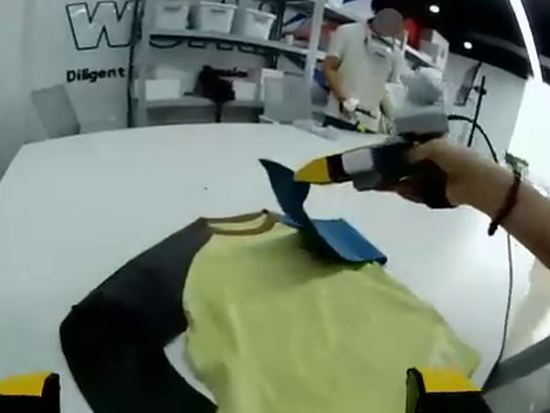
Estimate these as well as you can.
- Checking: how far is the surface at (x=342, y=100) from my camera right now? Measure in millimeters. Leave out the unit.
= 1564
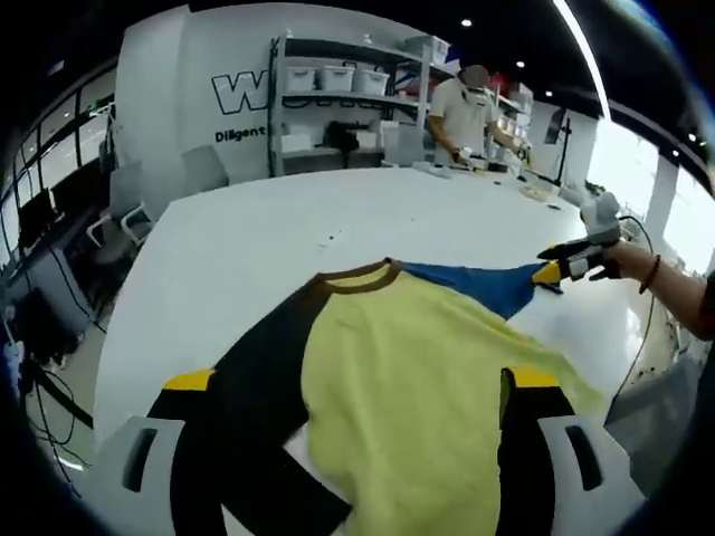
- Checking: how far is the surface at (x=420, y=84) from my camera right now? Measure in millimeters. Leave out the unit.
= 1908
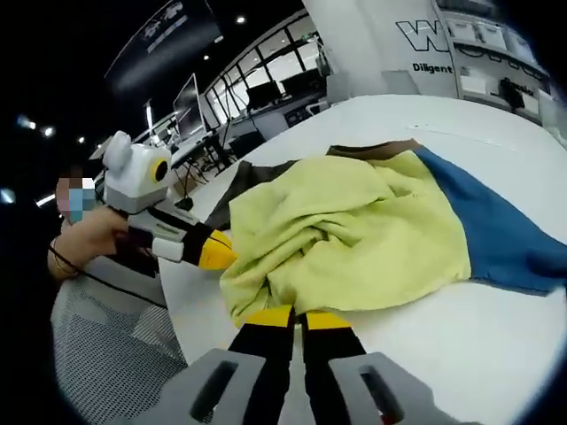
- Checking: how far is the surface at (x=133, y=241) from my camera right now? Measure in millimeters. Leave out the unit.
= 146
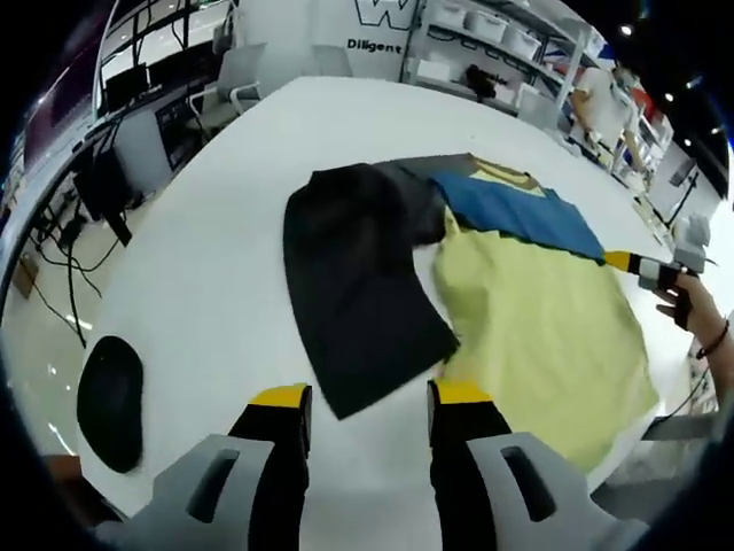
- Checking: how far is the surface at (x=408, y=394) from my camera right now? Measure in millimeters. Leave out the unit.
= 176
